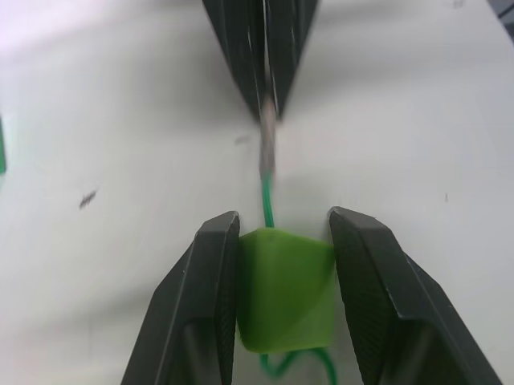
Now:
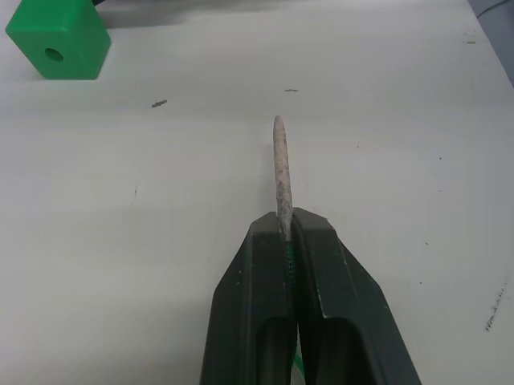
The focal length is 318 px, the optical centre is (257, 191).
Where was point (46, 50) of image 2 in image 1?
out of view
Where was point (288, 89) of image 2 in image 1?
[238, 137]
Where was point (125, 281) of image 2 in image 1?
out of view
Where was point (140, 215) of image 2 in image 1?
[97, 367]
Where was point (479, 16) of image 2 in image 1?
out of view
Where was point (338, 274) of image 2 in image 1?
on the gripper
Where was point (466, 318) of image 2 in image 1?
out of view
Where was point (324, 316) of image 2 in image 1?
on the gripper
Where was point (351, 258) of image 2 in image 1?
on the gripper
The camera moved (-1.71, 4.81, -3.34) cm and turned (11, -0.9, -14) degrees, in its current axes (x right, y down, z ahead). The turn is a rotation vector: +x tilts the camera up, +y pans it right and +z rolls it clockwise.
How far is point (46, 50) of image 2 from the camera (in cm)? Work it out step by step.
In image 1: out of view, so can't triangulate
Estimated depth ≈ 14.5 cm
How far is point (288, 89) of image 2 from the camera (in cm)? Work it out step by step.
In image 1: (238, 137)
Lens distortion: small
With the camera's turn undone = (238, 137) rotated by (-11, 0.9, 14) degrees = (249, 196)
Parallax in y = 196 − 89 = 107 px
Pixels from centre = 196 − 191 = 5 px
Depth = (focal length × move down − pixels from centre × move ahead) ÷ parallax = (318 × 4.81 − 5 × (-3.34)) ÷ 107 = (1529.58 − (-16.7)) ÷ 107 = 1546.28 ÷ 107 = 14.5 cm
